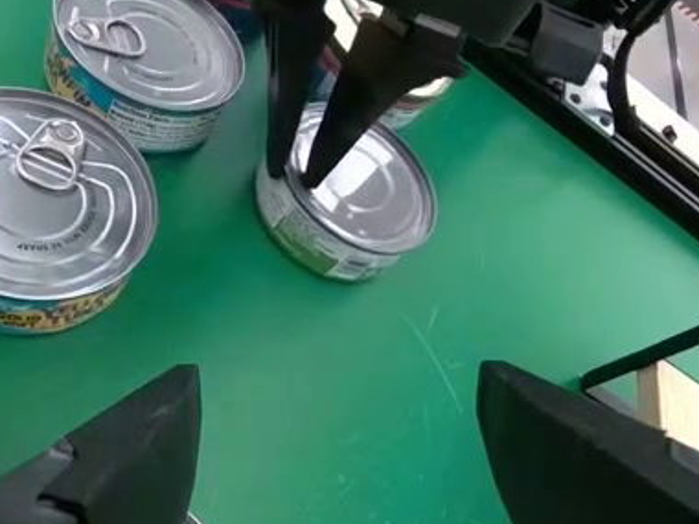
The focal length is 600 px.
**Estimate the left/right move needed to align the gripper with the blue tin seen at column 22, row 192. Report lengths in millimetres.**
left: 97

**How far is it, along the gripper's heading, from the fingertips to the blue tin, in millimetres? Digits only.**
106

